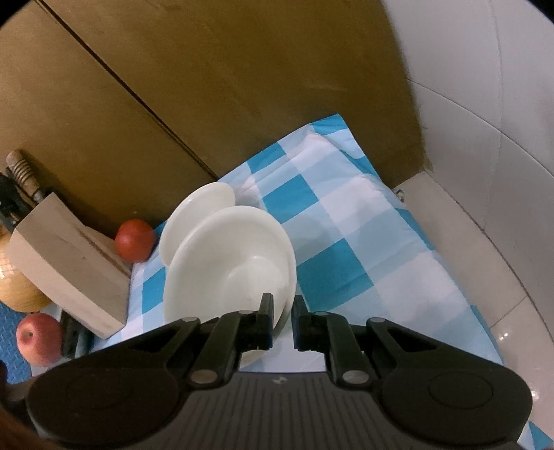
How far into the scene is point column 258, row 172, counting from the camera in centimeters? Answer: 34.6 cm.
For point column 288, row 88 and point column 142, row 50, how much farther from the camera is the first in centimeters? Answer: 9.2 cm.
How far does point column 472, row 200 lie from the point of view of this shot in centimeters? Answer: 38.4 cm.
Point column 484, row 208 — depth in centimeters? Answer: 35.0 cm.
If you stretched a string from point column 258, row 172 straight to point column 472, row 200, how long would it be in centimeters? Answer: 39.4 cm.
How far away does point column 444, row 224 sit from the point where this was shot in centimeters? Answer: 45.9 cm.
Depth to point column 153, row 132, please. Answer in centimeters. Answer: 31.1 cm.
